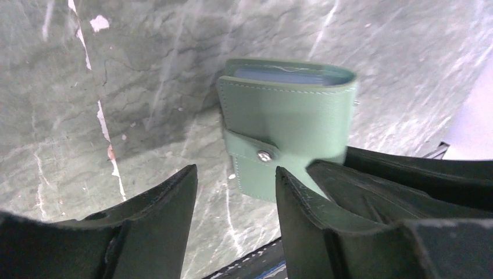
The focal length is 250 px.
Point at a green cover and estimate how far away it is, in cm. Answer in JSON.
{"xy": [288, 118], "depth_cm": 14.1}
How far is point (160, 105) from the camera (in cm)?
14.8
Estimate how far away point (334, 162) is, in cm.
15.8
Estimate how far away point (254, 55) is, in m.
0.17
